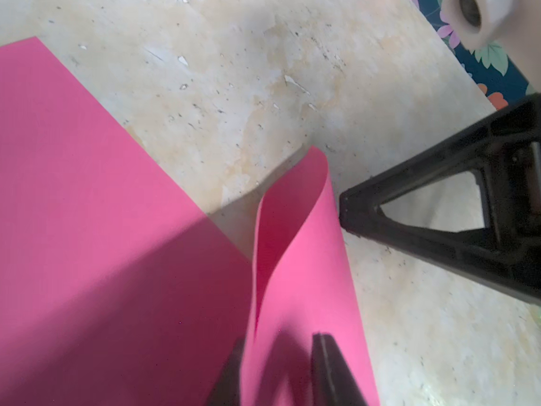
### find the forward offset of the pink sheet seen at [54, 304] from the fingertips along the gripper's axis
8 millimetres

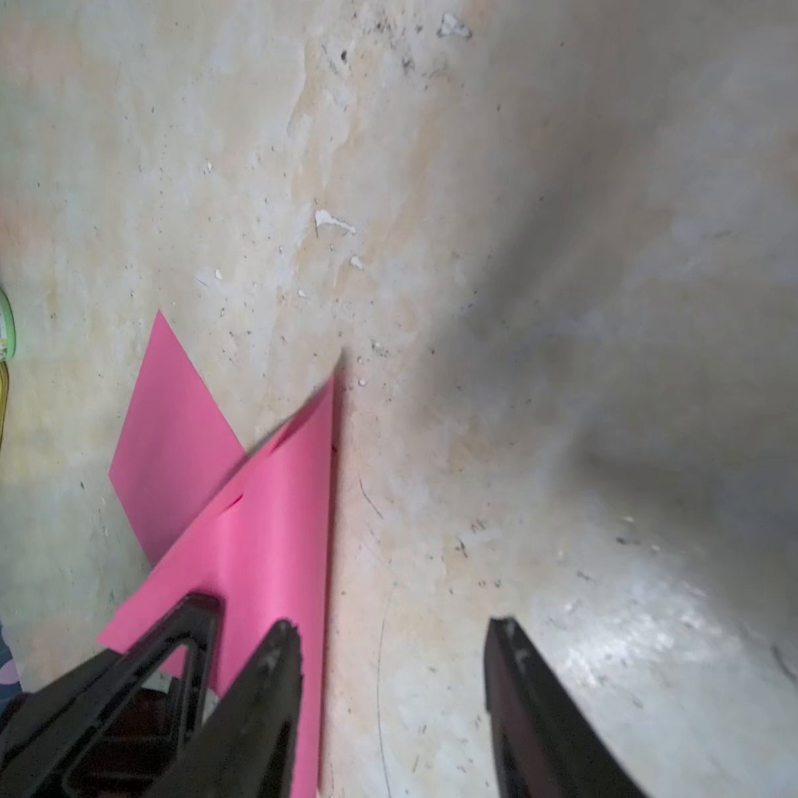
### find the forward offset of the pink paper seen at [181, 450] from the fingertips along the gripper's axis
143 millimetres

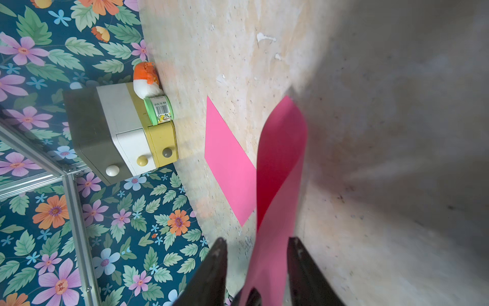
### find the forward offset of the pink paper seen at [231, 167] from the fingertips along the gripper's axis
141 millimetres

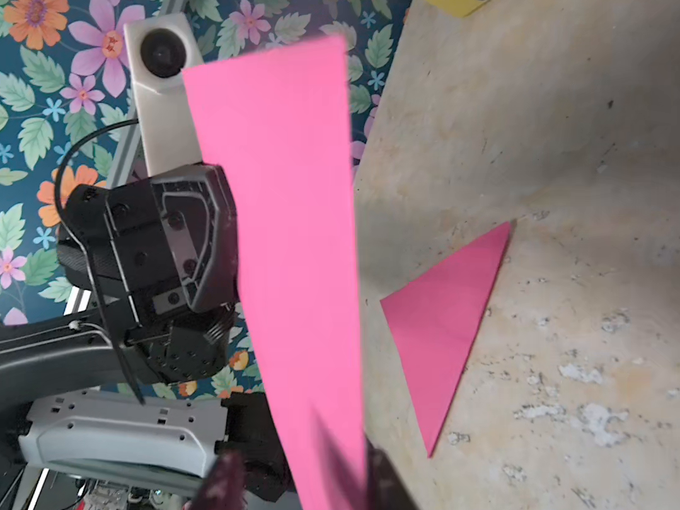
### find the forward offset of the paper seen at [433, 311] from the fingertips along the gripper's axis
283 millimetres

